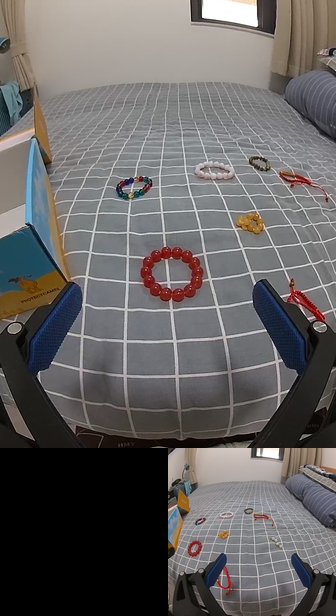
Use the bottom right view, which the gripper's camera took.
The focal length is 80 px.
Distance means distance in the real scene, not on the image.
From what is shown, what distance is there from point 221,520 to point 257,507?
24.4cm

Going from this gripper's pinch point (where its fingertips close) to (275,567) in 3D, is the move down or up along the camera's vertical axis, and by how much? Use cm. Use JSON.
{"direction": "down", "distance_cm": 6.5}

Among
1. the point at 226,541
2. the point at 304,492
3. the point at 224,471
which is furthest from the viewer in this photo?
the point at 224,471

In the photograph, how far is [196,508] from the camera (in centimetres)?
52.0

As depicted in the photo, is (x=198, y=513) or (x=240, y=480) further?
(x=240, y=480)

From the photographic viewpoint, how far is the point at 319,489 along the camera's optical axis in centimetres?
34.6

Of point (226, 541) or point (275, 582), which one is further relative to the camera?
point (226, 541)

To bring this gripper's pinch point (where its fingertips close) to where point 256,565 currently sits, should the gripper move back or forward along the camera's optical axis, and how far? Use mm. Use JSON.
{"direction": "forward", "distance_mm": 88}

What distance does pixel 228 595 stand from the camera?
0.14 metres

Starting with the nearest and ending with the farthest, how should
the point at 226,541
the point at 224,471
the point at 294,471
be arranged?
1. the point at 226,541
2. the point at 294,471
3. the point at 224,471

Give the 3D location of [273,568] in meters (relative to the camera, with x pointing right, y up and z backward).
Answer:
(0.060, -0.106, -0.205)

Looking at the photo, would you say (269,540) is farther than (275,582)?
Yes

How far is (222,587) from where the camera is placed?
15.8 cm

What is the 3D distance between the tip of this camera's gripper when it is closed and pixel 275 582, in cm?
11.6

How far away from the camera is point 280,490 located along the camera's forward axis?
834mm

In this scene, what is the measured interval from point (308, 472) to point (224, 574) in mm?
1035

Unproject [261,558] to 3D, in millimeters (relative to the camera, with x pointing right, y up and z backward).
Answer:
(27, -81, -234)

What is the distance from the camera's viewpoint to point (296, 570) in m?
0.09

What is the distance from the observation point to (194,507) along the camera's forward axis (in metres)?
0.55

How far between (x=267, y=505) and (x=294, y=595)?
539 millimetres

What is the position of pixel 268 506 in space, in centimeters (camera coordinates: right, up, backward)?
(10.9, 17.5, -51.3)

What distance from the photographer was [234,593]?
15.3 centimetres

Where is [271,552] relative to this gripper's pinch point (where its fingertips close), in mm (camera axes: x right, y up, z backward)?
(50, -30, -120)

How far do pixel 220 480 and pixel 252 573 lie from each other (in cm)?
136.3

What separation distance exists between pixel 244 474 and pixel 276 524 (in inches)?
41.96

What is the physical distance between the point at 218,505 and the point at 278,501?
0.48m

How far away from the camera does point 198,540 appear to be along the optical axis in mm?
281
